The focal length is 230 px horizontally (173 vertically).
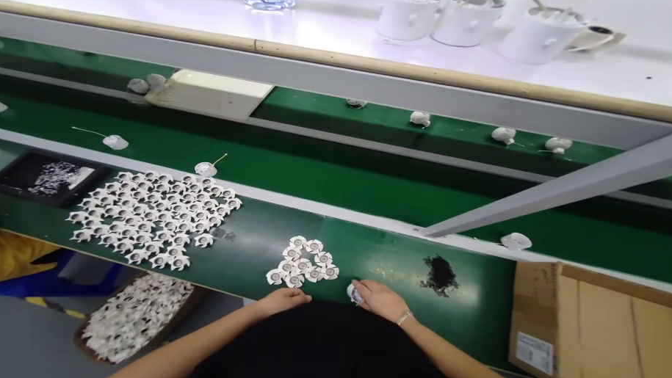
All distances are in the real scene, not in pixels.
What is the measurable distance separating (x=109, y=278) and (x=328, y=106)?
1.478m

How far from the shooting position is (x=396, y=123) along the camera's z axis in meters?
0.876

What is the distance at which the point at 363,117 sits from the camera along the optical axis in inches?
34.69

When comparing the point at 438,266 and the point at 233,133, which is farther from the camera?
the point at 233,133

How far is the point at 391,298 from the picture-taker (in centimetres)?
44.9

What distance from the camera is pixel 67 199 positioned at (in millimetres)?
561

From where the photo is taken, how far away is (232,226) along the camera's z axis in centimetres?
59.3

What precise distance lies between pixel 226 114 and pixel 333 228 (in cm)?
63.9

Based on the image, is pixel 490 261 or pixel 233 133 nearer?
pixel 490 261

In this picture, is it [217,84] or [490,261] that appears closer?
[490,261]

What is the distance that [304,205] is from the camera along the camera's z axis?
2.066 feet

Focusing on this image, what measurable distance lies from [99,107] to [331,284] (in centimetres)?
106.6

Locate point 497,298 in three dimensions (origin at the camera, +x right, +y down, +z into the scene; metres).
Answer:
(0.387, 0.349, 0.591)

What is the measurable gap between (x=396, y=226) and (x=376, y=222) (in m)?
0.053

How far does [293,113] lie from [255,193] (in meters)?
0.484

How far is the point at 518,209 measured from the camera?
14.23 inches

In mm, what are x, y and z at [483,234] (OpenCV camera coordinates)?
(393, 162, 650)

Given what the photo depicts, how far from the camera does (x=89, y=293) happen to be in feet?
3.479

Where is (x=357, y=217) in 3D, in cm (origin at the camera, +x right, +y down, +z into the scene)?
(5.6, 10.1, 63.3)

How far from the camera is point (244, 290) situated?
520 millimetres

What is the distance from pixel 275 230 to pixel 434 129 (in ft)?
2.499
